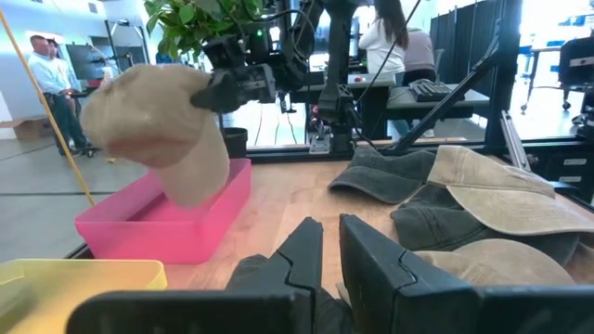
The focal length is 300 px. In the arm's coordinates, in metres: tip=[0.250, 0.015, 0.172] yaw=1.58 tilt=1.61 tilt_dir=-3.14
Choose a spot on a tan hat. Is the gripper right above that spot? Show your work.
Tan hat: at (506, 195)
Spot straight below the gripper: below the picture
Offset right in the picture ≈ 0.238 m
Offset up in the picture ≈ 0.244 m
Picture right, in the arm's axes = (cos(yaw), sin(yaw)) = (cos(1.58), sin(1.58)) = (-0.009, 1.000)
Picture up, in the arm's axes = (-sin(yaw), cos(yaw)) = (-1.000, -0.009)
Move = offset right · picture right + offset up · picture up = 0.238 · (-0.009, 1.000) + 0.244 · (-1.000, -0.009) = (-0.246, 0.236) m
Goal = tip + move = (0.250, 0.015) + (-0.246, 0.236) = (0.004, 0.251) m
Length of the move = √((-0.246)² + 0.236²) = 0.341 m
Lined up (within 0.02 m)? 0.341 ≥ 0.02, so no
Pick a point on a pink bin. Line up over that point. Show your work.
Pink bin: at (135, 227)
Spot straight below the gripper: below the picture
Offset right in the picture ≈ -0.233 m
Offset up in the picture ≈ 0.246 m
Picture right, in the arm's axes = (cos(yaw), sin(yaw)) = (cos(1.58), sin(1.58)) = (-0.009, 1.000)
Picture up, in the arm's axes = (-sin(yaw), cos(yaw)) = (-1.000, -0.009)
Move = offset right · picture right + offset up · picture up = -0.233 · (-0.009, 1.000) + 0.246 · (-1.000, -0.009) = (-0.244, -0.235) m
Goal = tip + move = (0.250, 0.015) + (-0.244, -0.235) = (0.006, -0.220) m
Length of the move = √((-0.244)² + (-0.235)²) = 0.339 m
Already lined up (within 0.02 m)? 0.339 ≥ 0.02, so no
